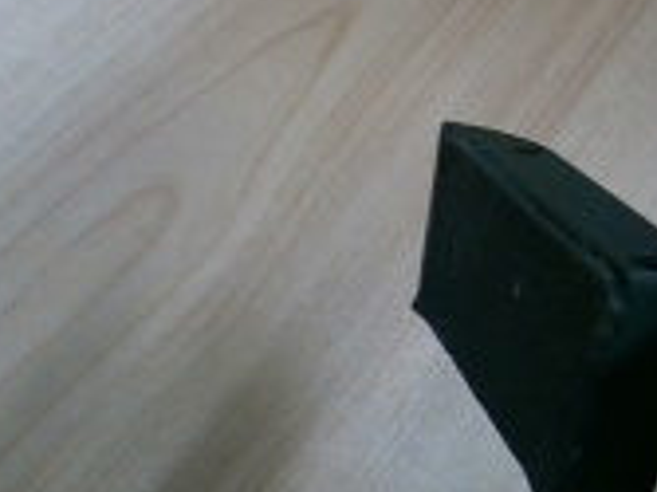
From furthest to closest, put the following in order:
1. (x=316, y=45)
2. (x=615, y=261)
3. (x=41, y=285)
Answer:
(x=316, y=45) > (x=41, y=285) > (x=615, y=261)

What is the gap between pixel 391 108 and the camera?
154 mm

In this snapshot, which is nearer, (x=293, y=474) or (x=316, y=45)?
(x=293, y=474)

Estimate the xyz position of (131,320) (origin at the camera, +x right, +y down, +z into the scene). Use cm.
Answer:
(-3.0, 1.1, 12.8)

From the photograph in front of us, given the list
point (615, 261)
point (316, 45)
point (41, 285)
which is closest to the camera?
point (615, 261)

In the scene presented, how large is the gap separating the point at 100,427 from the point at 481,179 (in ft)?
0.208

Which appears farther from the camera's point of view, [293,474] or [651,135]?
[651,135]

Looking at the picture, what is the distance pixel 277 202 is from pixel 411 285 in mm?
25

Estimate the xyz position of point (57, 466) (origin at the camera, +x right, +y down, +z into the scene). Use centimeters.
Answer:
(-3.9, 3.1, 11.8)

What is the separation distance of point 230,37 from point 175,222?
3.7 centimetres

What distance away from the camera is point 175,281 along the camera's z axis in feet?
0.432

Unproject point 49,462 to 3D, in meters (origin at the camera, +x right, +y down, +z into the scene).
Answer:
(-0.040, 0.031, 0.117)

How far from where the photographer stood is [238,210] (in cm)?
13.9

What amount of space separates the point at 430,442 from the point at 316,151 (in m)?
0.050

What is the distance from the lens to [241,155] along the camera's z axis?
142 mm

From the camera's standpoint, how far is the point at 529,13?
0.170m

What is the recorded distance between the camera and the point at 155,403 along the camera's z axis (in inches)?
4.91

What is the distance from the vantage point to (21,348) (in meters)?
0.121

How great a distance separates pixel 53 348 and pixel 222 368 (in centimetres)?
2.6

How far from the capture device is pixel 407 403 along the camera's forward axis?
0.448 ft

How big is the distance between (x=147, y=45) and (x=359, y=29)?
39 millimetres

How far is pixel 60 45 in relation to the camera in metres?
0.139
